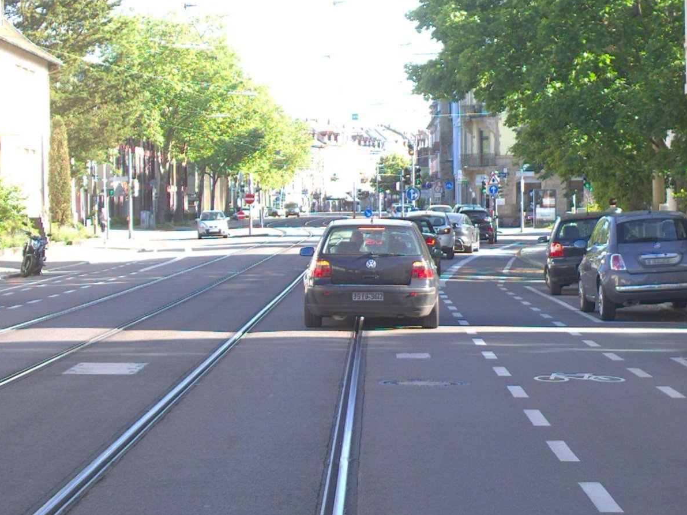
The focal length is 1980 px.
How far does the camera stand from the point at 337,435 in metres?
13.6

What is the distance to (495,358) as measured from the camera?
20.2 meters

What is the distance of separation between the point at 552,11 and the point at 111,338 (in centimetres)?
2345

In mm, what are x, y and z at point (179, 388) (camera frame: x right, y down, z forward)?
(-1413, 1124, 17134)

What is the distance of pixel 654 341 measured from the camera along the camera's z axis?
75.3ft

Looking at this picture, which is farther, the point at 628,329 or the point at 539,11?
the point at 539,11

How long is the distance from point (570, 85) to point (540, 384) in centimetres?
2806

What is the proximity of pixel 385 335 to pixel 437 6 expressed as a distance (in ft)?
81.9

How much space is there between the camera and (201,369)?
747 inches

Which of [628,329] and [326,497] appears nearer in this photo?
[326,497]

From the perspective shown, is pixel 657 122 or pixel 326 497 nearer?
pixel 326 497

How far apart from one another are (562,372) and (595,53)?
26.9 m

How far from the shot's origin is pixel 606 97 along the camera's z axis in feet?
143

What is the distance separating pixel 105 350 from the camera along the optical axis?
21690 millimetres

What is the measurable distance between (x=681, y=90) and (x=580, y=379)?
80.9 ft

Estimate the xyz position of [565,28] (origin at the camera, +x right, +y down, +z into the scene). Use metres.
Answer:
(4.92, -5.05, 43.79)

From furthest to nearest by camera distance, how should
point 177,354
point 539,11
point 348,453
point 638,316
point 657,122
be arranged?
point 539,11
point 657,122
point 638,316
point 177,354
point 348,453

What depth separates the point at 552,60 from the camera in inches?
1745

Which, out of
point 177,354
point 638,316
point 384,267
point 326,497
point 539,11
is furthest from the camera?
point 539,11

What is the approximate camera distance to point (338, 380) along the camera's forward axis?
57.8ft

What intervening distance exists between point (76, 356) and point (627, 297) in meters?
9.43

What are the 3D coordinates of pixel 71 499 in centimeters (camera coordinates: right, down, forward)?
(-147, 130, 1074)

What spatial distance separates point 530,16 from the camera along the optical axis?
148 ft
